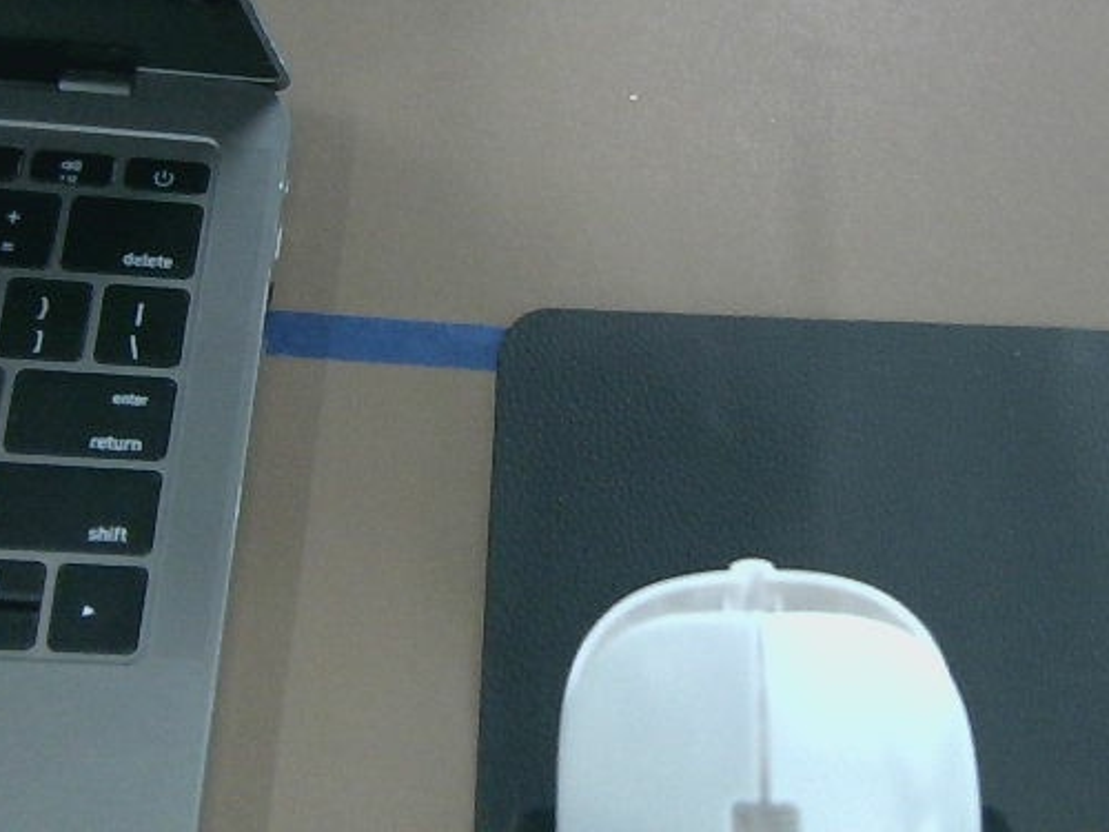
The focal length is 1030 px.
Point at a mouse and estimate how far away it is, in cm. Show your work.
Pixel: (750, 697)
Edge pixels: (564, 695), (959, 695)
Apparent span = 959 - 564 = 395 px
Actual span ≈ 5.6 cm
Distance from the camera = focal length × actual span / apparent span = 1030 × 5.6 / 395 = 14.6 cm
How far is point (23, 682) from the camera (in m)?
0.195
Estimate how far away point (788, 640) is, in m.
0.136
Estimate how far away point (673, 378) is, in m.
0.226
